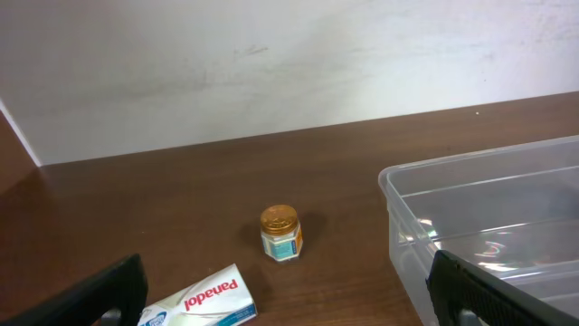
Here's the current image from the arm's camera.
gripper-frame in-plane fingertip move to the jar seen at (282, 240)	left: 0.7 centimetres, down: 13.5 centimetres
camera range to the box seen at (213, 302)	25.9 centimetres
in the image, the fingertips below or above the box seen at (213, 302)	above
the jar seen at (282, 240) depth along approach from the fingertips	17.0 centimetres
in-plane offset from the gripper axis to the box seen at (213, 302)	left: 6.6 centimetres, down: 15.2 centimetres
